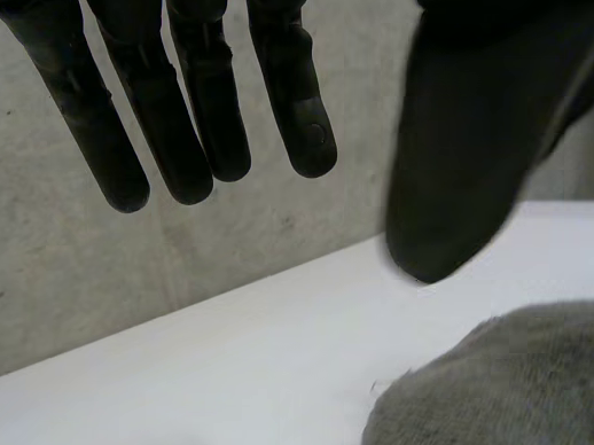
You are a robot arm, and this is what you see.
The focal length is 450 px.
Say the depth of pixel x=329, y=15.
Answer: 769 mm
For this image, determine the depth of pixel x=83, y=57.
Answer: 116 mm
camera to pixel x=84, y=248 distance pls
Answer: 591 mm
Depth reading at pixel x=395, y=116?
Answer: 859 mm
